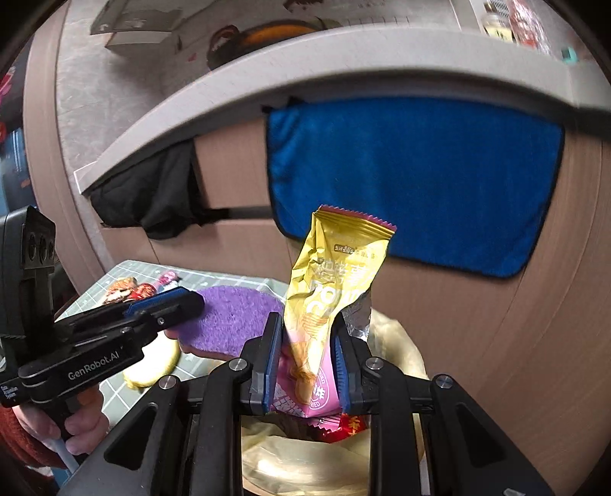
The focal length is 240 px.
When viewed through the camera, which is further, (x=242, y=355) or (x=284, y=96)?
(x=284, y=96)

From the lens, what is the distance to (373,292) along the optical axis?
338 millimetres

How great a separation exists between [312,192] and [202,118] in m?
0.206

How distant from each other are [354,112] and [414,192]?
0.363ft

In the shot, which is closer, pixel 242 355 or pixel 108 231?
pixel 242 355

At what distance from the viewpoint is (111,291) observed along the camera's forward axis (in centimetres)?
38.4

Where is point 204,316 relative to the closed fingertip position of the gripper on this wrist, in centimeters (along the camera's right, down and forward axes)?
(-8.1, 0.9, 4.4)

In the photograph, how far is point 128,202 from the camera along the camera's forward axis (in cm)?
44.6

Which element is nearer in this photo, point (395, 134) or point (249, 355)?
point (249, 355)

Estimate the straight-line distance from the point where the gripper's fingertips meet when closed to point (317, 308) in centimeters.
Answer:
2.8

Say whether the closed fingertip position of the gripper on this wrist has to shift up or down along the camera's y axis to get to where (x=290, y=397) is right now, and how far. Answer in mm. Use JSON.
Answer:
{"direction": "down", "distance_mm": 25}

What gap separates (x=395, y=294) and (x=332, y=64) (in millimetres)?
309

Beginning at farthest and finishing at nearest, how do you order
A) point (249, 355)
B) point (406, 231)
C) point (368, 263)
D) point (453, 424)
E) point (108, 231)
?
1. point (108, 231)
2. point (406, 231)
3. point (368, 263)
4. point (249, 355)
5. point (453, 424)

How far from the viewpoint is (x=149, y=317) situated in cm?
11.9

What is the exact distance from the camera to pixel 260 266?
0.404m

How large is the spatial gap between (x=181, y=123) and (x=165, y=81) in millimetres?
1074

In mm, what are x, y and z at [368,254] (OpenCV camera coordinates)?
(32, -2, 115)

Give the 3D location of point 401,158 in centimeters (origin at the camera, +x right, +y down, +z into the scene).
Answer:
(10.5, -10.8, 22.0)

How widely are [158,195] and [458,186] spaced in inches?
19.56

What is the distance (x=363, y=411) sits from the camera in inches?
2.53

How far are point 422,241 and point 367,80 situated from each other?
0.198 meters

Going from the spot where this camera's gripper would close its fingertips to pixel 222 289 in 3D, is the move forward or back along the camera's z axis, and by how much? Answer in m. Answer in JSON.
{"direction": "forward", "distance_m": 0.059}

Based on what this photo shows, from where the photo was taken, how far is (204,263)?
0.469m

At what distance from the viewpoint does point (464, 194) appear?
208 millimetres

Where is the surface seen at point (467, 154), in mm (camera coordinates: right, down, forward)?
(171, -110, 185)

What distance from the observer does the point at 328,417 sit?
89 millimetres

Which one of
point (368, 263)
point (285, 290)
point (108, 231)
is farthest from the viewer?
point (108, 231)
